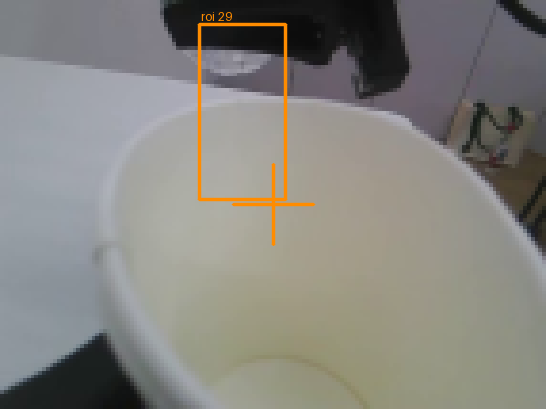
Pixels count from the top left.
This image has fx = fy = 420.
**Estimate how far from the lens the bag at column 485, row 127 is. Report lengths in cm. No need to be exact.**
183

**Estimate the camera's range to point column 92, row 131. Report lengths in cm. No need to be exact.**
36

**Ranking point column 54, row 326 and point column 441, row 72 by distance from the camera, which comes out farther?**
point column 441, row 72

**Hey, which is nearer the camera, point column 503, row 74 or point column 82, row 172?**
point column 82, row 172

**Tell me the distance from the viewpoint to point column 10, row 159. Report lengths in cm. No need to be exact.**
32

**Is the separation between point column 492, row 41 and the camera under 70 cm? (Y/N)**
N

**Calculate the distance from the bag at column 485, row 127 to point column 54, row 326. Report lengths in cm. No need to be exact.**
196

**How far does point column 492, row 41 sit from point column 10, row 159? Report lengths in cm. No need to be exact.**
179

